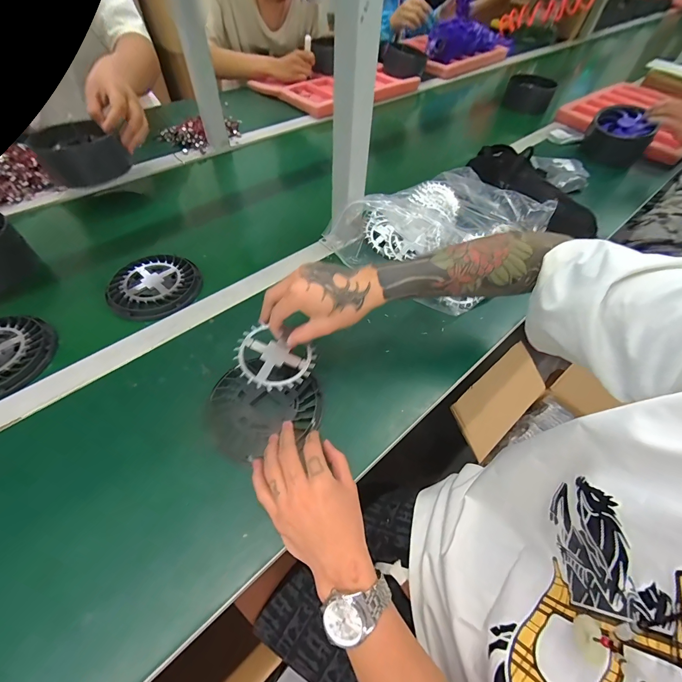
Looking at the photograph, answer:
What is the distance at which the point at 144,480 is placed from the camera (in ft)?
1.142

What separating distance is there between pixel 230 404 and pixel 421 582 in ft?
1.018

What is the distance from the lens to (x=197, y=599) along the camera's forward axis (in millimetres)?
287

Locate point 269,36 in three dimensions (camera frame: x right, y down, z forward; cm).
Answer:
(-26.1, -111.9, 121.3)

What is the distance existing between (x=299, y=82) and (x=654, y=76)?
4.532 ft

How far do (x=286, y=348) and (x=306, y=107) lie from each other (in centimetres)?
88.7

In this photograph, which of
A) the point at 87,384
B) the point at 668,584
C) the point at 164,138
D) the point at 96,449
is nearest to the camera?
the point at 668,584

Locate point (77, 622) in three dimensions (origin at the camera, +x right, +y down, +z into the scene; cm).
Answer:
(-21.9, 23.4, 27.5)

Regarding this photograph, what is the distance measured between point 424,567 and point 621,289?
36.8 centimetres

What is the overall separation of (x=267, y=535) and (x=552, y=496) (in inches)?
11.09

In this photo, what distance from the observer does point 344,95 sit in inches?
16.91

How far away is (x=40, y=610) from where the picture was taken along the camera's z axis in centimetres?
27.8

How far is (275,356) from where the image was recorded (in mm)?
372

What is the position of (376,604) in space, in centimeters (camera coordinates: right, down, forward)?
(3.1, 22.5, 28.2)

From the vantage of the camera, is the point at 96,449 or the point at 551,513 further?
the point at 96,449

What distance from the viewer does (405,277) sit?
13.53 inches

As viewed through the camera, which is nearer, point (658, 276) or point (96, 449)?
point (658, 276)

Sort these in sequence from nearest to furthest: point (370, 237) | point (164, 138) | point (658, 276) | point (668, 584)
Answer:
point (668, 584), point (658, 276), point (370, 237), point (164, 138)

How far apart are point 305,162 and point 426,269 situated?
48.62 inches

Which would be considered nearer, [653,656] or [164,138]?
[653,656]

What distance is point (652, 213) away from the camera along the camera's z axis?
0.980 m

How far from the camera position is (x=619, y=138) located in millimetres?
863

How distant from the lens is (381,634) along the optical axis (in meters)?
0.277
